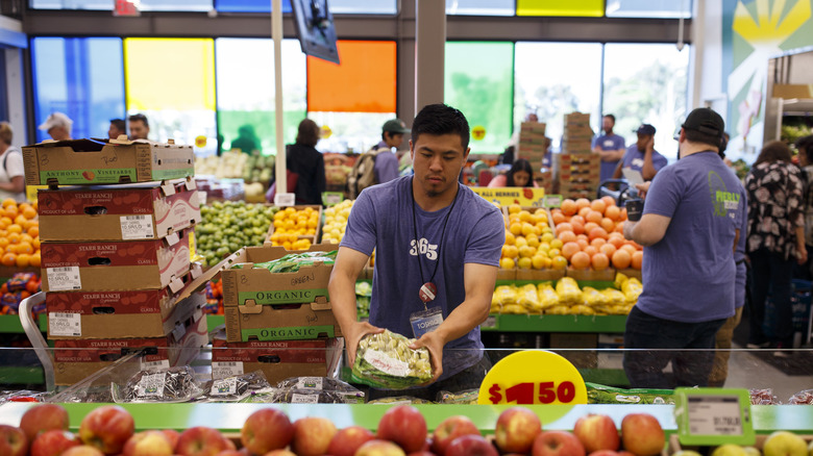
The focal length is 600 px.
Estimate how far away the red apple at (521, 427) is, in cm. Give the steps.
Endpoints: (519, 406), (520, 453)
Real size ≈ 9.6 cm
Size in the image = √((520 − 519)² + (453 − 406)²) = 47 px
Distance = focal length × real size ÷ size in the image = 600 × 9.6 ÷ 47 = 122.6 cm
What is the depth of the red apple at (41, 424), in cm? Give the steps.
Endpoints: (20, 428), (67, 412)
Real size ≈ 10.6 cm
Size in the image = √((67 − 20)² + (428 − 412)²) = 50 px
Distance = focal length × real size ÷ size in the image = 600 × 10.6 ÷ 50 = 127.2 cm
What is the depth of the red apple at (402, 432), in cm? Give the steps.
Endpoints: (376, 431), (427, 431)
Real size ≈ 9.9 cm
Size in the image = 427 − 376 = 51 px
Distance = focal length × real size ÷ size in the image = 600 × 9.9 ÷ 51 = 116.5 cm
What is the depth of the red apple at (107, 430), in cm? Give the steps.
Endpoints: (78, 429), (135, 429)
Real size ≈ 11.2 cm
Size in the image = 135 − 78 = 57 px
Distance = focal length × real size ÷ size in the image = 600 × 11.2 ÷ 57 = 117.9 cm
